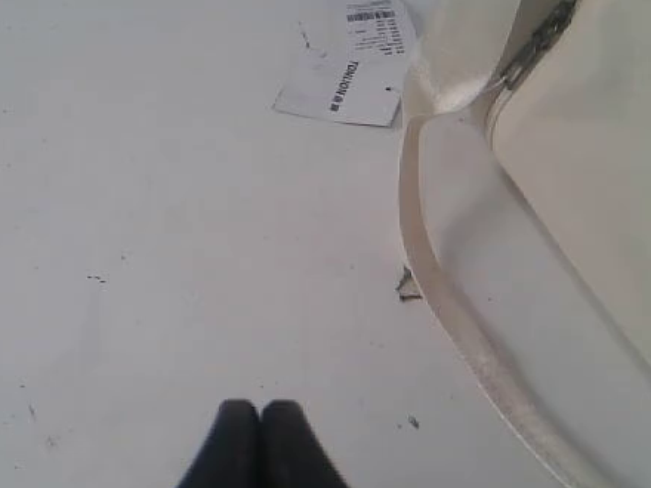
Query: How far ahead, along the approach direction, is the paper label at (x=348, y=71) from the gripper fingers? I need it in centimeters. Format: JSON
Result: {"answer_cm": 32.9}
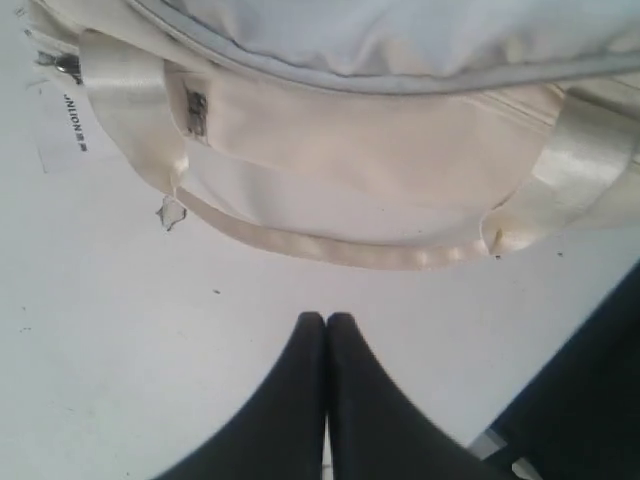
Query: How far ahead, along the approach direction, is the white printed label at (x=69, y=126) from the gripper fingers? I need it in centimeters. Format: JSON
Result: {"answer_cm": 27.9}
